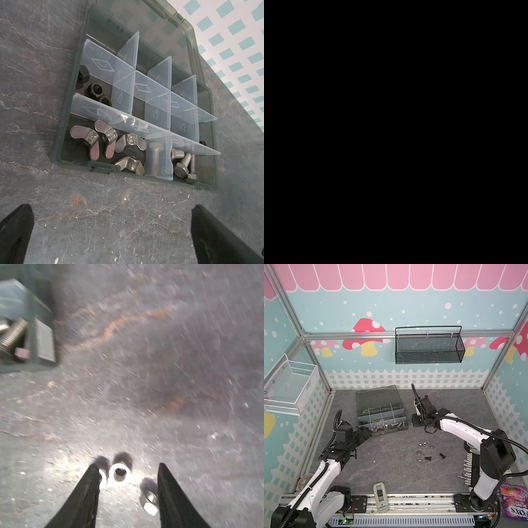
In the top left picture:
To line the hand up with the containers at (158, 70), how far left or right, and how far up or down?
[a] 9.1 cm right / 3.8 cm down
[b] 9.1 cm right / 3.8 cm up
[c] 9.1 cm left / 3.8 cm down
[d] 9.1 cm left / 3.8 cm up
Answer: [b]
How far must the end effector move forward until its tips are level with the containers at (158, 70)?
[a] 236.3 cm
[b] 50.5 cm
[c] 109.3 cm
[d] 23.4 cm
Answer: [d]
